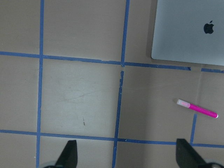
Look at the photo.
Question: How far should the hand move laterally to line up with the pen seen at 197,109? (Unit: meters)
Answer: right by 0.244 m

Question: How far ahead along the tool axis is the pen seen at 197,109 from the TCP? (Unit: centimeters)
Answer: 32.7 cm

